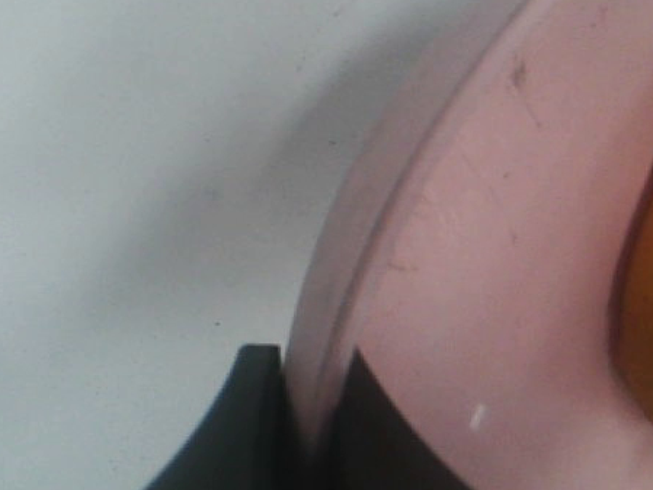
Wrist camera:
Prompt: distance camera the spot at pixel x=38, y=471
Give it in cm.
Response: Approximately 22.4 centimeters

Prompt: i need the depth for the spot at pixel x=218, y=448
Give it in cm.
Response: Approximately 8.4 centimeters

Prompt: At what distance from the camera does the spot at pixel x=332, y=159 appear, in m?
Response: Approximately 0.249 meters

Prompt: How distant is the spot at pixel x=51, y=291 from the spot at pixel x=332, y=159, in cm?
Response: Approximately 10.0 centimeters

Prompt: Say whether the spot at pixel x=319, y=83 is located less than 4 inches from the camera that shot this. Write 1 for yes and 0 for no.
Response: 0

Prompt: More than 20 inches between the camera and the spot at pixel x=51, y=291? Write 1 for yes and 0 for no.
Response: 0

